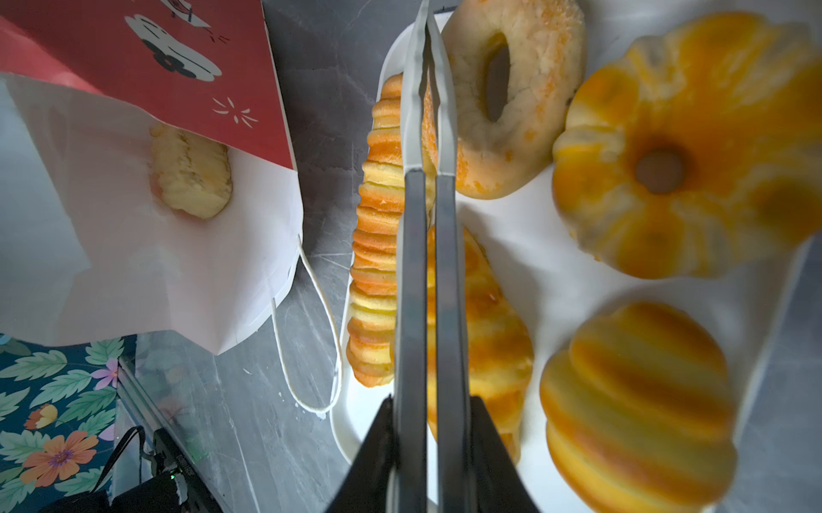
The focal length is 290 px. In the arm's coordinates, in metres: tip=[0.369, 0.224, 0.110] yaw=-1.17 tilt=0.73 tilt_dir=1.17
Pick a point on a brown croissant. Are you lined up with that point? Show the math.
Brown croissant: at (501, 351)
Going straight down, the gripper lands at: (481, 364)
Error right in the image ≈ 0.007 m
Error up in the image ≈ 0.004 m
Image right, in the arm's axes = (cos(yaw), sin(yaw)) = (cos(-1.17), sin(-1.17)) = (0.390, -0.921)
Image up, in the arm's axes = (-sin(yaw), cos(yaw)) = (0.921, 0.390)
Move = error right × image right + error up × image up = 0.007 × (0.390, -0.921) + 0.004 × (0.921, 0.390) = (0.006, -0.005) m
New position = tip + move = (0.369, 0.224) + (0.006, -0.005) = (0.375, 0.219) m
Length of the move = √(0.006² + (-0.005)²) = 0.008 m
Lined up (within 0.02 m)? 0.008 < 0.02, so yes
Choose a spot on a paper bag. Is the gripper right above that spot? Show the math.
Paper bag: at (112, 266)
Going straight down, the gripper lands at: (481, 364)
Error right in the image ≈ -0.249 m
Error up in the image ≈ 0.043 m
Image right, in the arm's axes = (cos(yaw), sin(yaw)) = (cos(-1.17), sin(-1.17)) = (0.390, -0.921)
Image up, in the arm's axes = (-sin(yaw), cos(yaw)) = (0.921, 0.390)
Move = error right × image right + error up × image up = -0.249 × (0.390, -0.921) + 0.043 × (0.921, 0.390) = (-0.058, 0.246) m
New position = tip + move = (0.369, 0.224) + (-0.058, 0.246) = (0.311, 0.470) m
Length of the move = √((-0.058)² + 0.246²) = 0.253 m
Lined up (within 0.02 m)? 0.253 ≥ 0.02, so no
